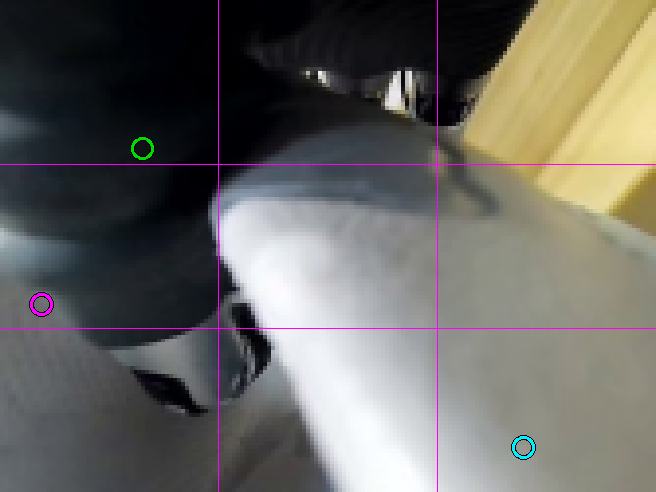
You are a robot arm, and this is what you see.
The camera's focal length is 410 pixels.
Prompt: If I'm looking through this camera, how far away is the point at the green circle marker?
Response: 1.6 in

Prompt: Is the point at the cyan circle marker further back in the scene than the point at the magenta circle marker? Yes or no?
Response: no

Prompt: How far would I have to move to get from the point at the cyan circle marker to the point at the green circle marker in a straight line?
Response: 1.8 in

